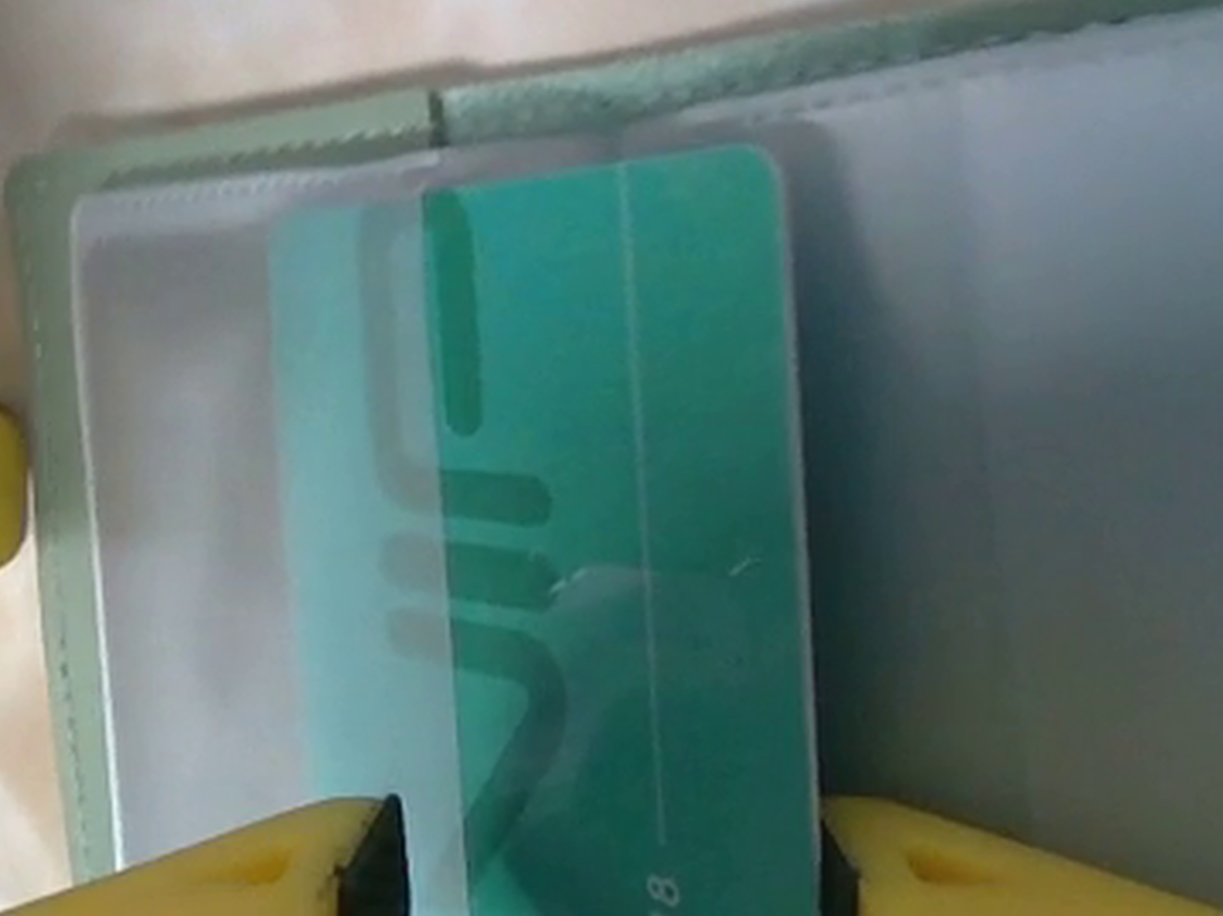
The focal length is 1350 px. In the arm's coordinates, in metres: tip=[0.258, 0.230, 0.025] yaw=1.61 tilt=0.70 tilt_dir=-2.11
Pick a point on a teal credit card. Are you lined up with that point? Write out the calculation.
Teal credit card: pixel (536, 376)
Going straight down, the gripper lands at: (602, 864)
Error right in the picture ≈ -0.004 m
Error up in the picture ≈ 0.034 m
Picture right, in the arm's axes = (cos(yaw), sin(yaw)) = (cos(1.61), sin(1.61)) = (-0.039, 0.999)
Picture up, in the arm's axes = (-sin(yaw), cos(yaw)) = (-0.999, -0.039)
Move = error right × picture right + error up × picture up = -0.004 × (-0.039, 0.999) + 0.034 × (-0.999, -0.039) = (-0.034, -0.005) m
New position = tip + move = (0.258, 0.230) + (-0.034, -0.005) = (0.224, 0.225) m
Length of the move = √((-0.034)² + (-0.005)²) = 0.034 m
Lined up (within 0.02 m)? 0.034 ≥ 0.02, so no
